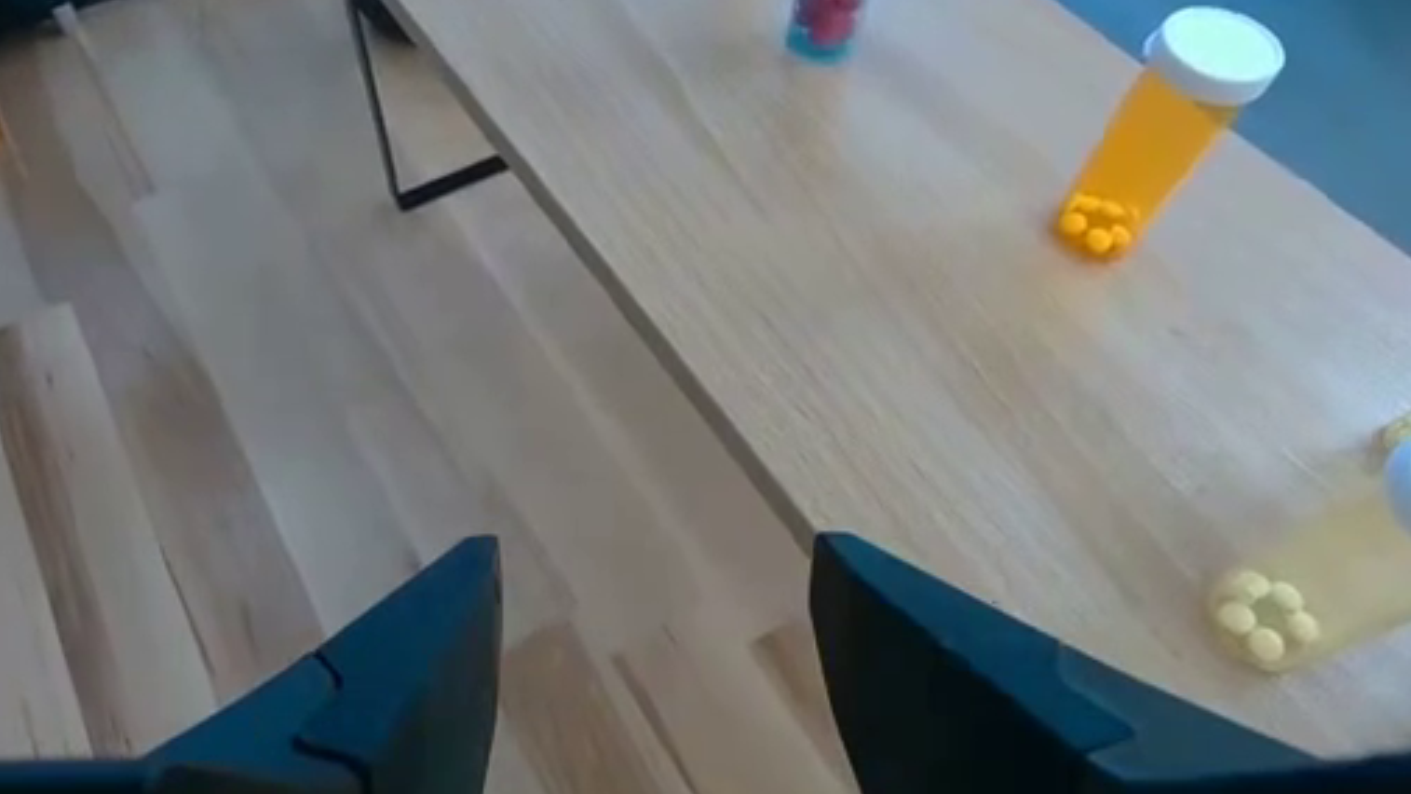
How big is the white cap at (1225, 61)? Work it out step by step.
Actual size ≈ 2.6 cm
Edges: (1170, 16), (1261, 91)
Size in the image = √((1261 − 1170)² + (91 − 16)²) = 118 px
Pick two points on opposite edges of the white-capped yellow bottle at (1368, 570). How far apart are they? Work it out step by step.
Actual size ≈ 2.4 cm
Edges: (1324, 511), (1406, 620)
Size in the image = √((1406 − 1324)² + (620 − 511)²) = 136 px
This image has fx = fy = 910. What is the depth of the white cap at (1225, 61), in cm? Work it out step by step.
Distance = focal length × actual size / size in the image = 910 × 2.6 / 118 = 20.1 cm
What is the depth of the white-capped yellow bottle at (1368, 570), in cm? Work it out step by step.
Distance = focal length × actual size / size in the image = 910 × 2.4 / 136 = 16.1 cm
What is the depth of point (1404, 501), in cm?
14.7
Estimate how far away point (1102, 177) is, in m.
0.24
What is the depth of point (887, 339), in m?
0.23
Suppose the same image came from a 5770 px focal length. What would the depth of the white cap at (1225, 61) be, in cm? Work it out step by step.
Distance = focal length × actual size / size in the image = 5770 × 2.6 / 118 = 127.1 cm
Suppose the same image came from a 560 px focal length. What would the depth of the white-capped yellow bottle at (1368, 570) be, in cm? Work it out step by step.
Distance = focal length × actual size / size in the image = 560 × 2.4 / 136 = 9.9 cm
